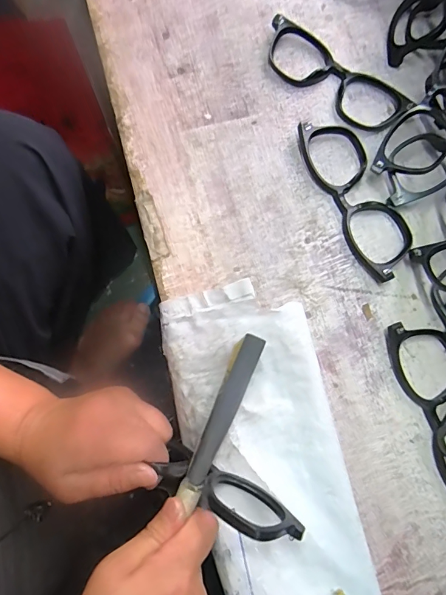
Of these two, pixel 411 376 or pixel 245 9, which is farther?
pixel 245 9

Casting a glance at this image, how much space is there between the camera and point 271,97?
34.1 centimetres

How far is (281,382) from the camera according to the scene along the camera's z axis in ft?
0.930

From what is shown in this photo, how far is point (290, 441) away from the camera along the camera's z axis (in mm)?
278

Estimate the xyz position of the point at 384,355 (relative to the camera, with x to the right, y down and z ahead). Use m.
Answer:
(0.120, 0.043, 0.300)

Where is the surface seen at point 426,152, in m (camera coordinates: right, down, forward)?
(0.173, -0.124, 0.343)

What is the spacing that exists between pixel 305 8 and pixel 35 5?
42.2 cm

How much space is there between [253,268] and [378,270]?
96mm

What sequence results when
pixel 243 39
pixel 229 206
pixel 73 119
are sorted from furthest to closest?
pixel 73 119 → pixel 243 39 → pixel 229 206

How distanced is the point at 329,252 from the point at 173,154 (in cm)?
14.8

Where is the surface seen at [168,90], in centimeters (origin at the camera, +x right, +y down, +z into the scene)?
(-4.6, -17.4, 34.0)

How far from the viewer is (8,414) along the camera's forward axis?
0.276 m

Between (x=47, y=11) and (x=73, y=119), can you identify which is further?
(x=73, y=119)

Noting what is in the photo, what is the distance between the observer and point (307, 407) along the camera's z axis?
27.7cm

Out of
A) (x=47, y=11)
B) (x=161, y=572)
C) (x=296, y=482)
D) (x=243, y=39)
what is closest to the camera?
(x=161, y=572)

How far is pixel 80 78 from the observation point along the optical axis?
2.314ft

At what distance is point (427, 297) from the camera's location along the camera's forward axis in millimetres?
312

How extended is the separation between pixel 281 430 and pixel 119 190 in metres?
0.806

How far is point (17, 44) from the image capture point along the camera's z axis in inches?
24.26

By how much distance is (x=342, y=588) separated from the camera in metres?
0.262

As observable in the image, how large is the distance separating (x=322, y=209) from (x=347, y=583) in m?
0.263

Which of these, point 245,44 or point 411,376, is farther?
point 245,44

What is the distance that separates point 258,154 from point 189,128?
0.061m
